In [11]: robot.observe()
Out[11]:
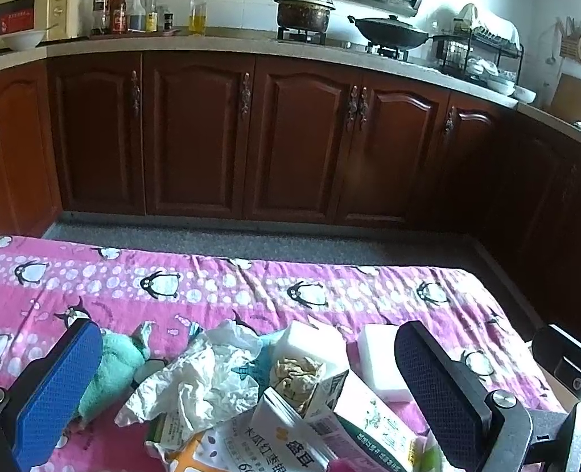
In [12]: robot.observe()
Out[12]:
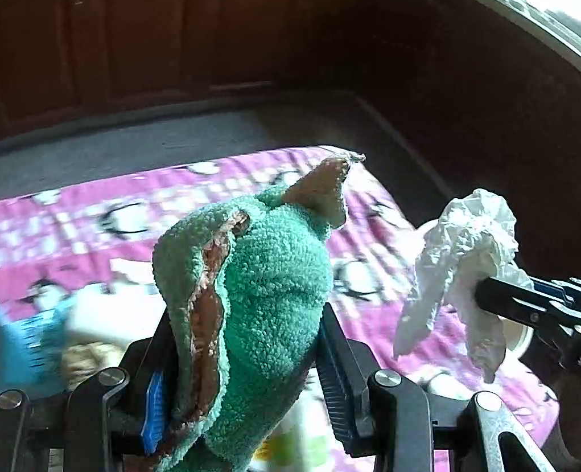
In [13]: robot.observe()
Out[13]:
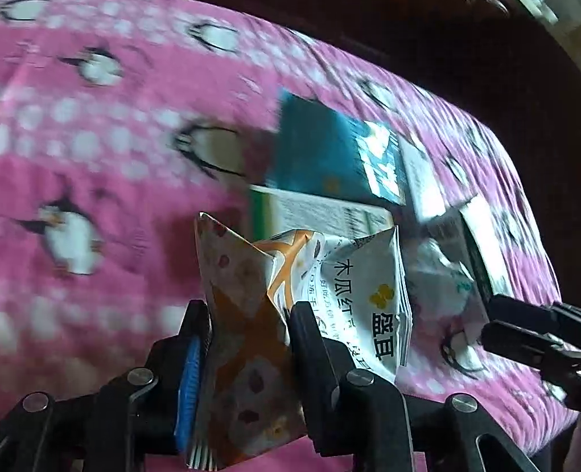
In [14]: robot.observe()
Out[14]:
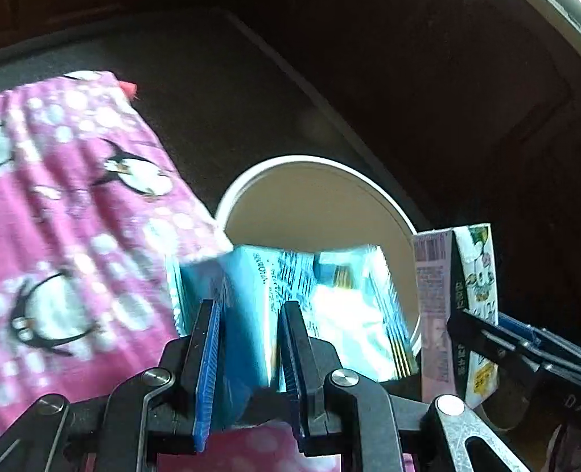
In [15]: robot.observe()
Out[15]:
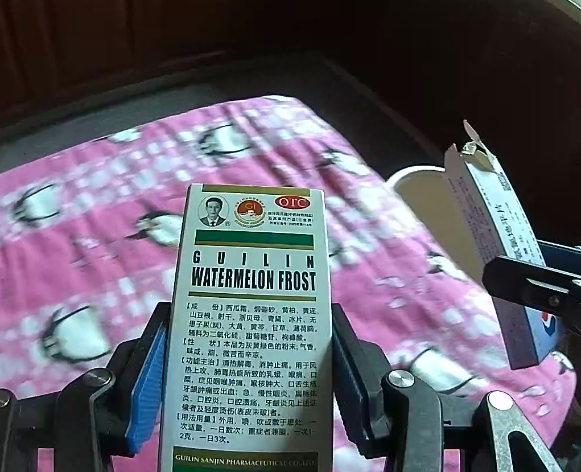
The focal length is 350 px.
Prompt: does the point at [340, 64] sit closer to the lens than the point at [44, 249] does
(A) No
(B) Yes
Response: A

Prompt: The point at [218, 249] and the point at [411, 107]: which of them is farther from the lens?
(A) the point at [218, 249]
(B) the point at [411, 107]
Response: B

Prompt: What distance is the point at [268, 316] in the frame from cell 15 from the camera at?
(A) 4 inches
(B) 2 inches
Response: A

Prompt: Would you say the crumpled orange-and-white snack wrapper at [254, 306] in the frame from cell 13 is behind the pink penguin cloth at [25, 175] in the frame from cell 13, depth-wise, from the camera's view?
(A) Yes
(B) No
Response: B

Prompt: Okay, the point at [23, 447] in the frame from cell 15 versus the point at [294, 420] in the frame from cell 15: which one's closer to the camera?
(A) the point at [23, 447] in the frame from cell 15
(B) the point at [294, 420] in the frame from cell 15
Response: A

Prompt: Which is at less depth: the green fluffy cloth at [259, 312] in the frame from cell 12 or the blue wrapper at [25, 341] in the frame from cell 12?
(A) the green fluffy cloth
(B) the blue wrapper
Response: A

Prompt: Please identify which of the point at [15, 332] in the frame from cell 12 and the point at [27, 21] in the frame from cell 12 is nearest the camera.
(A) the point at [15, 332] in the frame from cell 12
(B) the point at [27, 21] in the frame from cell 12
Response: A

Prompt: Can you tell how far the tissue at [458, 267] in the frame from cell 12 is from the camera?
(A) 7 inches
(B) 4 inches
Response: A

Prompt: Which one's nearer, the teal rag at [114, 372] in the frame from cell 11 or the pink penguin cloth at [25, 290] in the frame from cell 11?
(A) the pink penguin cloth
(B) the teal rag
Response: B

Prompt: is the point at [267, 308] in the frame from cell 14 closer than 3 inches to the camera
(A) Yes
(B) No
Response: B

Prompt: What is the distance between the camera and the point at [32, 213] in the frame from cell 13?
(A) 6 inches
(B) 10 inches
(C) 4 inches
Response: A

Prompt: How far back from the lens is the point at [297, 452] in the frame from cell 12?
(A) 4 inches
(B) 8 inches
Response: B

